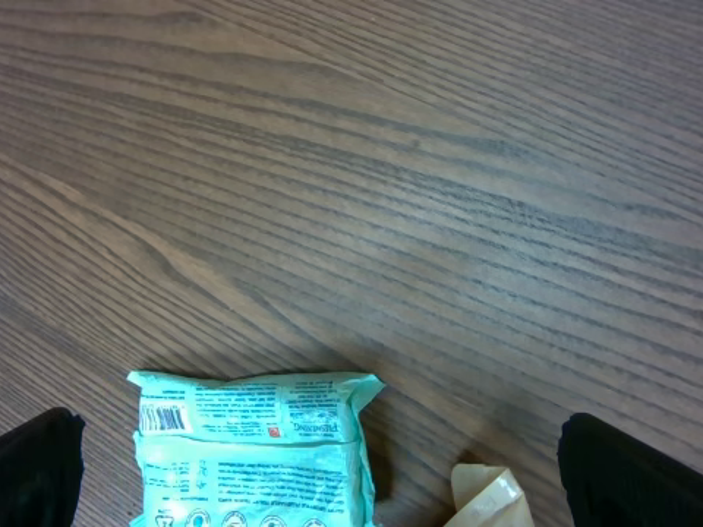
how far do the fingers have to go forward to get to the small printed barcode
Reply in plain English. It's 10.3 cm.
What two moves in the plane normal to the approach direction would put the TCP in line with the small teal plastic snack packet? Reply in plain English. Move 3.7 cm to the left and 9.1 cm down to align with the small teal plastic snack packet.
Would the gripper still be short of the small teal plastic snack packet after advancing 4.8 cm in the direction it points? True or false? true
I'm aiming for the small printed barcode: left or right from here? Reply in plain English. Left, no doubt.
